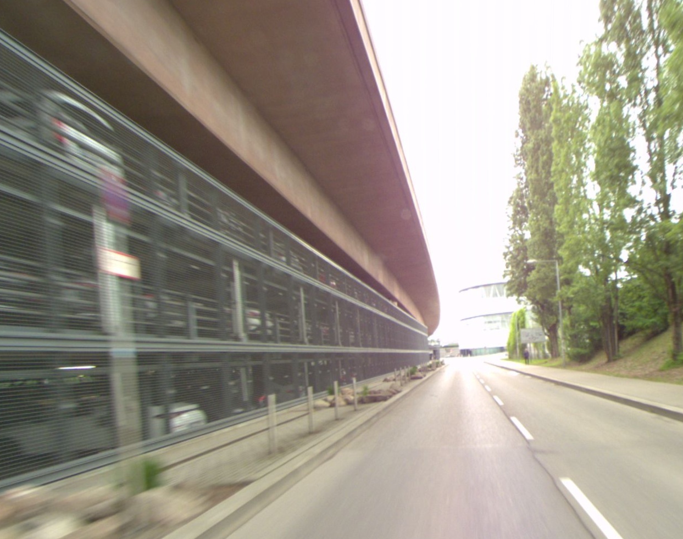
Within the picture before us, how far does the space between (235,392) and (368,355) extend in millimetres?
16823

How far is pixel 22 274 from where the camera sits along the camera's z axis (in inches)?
318

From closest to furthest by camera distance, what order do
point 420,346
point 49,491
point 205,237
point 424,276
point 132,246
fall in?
point 49,491
point 132,246
point 205,237
point 424,276
point 420,346

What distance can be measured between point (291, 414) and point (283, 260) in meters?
6.36

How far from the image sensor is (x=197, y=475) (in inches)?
304

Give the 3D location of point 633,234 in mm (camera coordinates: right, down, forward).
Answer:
(12485, -1692, 19747)

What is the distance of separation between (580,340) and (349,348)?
22200mm

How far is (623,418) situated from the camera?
9.90 meters

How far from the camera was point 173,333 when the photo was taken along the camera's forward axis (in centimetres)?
1078

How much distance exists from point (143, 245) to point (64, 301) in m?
2.28

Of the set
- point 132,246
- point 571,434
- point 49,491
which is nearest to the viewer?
point 49,491

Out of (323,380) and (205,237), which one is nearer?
(205,237)

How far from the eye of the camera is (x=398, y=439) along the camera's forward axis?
9.77 meters

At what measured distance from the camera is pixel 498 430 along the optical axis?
382 inches

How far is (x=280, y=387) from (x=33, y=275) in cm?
857

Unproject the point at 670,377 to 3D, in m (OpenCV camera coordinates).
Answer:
(13.39, 4.19, 17.63)

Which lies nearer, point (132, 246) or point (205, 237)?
point (132, 246)

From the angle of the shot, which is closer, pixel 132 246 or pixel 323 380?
pixel 132 246

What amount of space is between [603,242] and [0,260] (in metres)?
21.1

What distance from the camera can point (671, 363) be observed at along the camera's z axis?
19502mm

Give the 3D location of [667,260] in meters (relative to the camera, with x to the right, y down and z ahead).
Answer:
(13.32, -0.59, 18.38)

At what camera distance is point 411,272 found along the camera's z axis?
51.5 m

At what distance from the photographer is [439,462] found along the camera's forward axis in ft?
24.0
